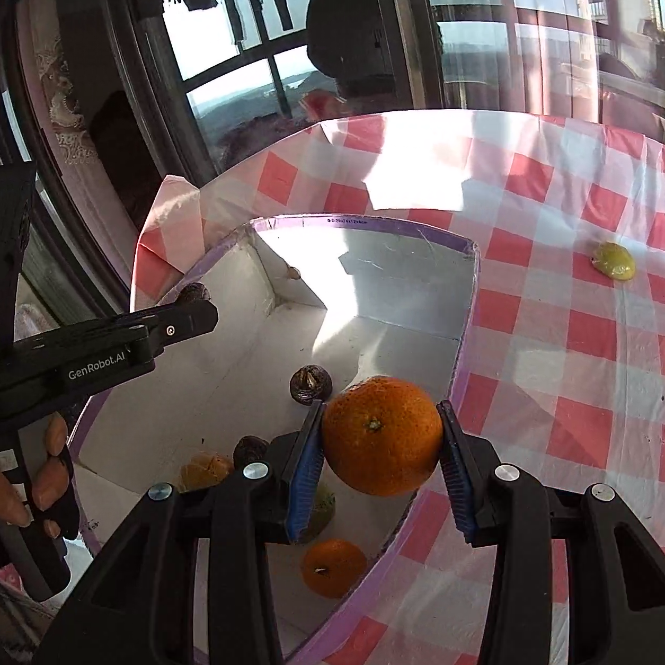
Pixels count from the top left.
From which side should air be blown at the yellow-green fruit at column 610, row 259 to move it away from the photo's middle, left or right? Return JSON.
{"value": "left"}
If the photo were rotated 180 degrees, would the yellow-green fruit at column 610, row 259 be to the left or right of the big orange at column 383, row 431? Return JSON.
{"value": "left"}
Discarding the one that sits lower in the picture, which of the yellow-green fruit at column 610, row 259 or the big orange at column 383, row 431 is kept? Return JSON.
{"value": "the yellow-green fruit"}
